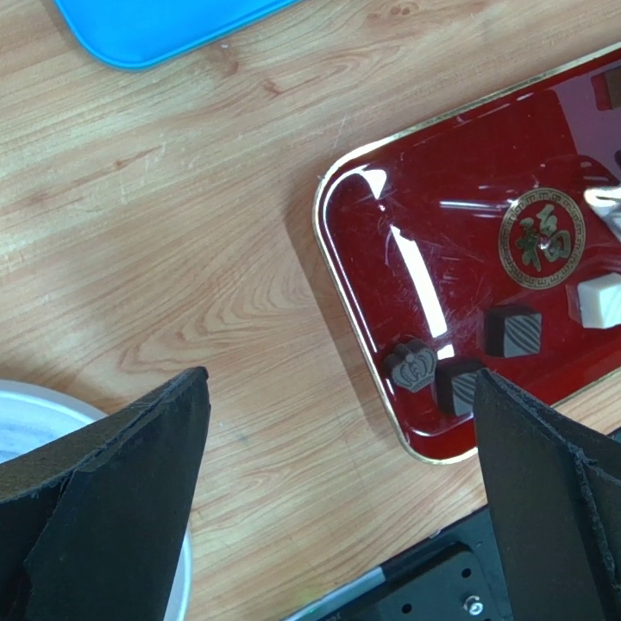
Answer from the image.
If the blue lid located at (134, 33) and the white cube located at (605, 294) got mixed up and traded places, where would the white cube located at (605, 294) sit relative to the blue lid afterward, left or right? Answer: Left.
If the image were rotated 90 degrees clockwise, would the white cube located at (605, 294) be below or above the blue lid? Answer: Below.
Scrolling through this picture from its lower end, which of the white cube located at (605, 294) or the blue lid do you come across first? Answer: The white cube.
